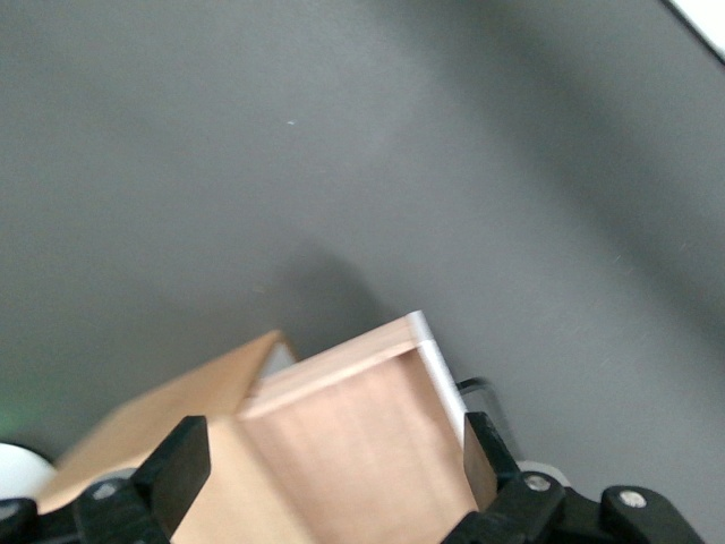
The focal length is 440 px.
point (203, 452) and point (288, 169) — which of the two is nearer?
point (203, 452)

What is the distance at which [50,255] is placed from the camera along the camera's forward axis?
55.5 centimetres

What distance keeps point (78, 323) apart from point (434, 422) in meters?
0.478

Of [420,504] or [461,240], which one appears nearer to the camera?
[420,504]

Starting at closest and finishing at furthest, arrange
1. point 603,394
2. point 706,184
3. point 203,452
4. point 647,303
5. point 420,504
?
1. point 203,452
2. point 420,504
3. point 706,184
4. point 647,303
5. point 603,394

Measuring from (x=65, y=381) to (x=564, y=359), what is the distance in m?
0.675

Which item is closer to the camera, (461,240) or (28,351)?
(461,240)

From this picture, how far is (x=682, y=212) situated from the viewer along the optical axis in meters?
0.508

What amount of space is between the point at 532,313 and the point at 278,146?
1.212ft

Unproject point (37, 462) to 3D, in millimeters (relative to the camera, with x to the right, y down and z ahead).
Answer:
(-468, 265, 621)

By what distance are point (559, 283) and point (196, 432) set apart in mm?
494

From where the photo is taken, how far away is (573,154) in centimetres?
49.7

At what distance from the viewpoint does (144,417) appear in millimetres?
506

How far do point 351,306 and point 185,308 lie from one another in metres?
0.216

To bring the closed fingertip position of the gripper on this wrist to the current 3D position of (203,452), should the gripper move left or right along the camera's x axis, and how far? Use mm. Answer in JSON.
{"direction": "left", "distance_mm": 45}

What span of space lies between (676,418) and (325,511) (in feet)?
1.551

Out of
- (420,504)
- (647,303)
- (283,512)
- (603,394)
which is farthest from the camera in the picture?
(603,394)

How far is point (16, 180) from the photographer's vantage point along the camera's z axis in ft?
1.743

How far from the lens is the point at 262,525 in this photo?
0.387m

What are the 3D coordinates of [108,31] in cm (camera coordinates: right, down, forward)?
(-28.6, -27.2, 48.3)

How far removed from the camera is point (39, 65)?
0.495 m

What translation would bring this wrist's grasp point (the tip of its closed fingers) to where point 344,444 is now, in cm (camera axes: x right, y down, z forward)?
(-1.1, 11.1, 28.7)

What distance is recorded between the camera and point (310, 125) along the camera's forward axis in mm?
500

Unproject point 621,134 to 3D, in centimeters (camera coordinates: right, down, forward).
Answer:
(28.7, -16.0, 48.9)

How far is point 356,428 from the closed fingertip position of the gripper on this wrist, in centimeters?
29.8

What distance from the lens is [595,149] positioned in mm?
494

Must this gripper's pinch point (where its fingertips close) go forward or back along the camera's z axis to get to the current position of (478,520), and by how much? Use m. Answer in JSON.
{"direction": "back", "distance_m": 0.079}
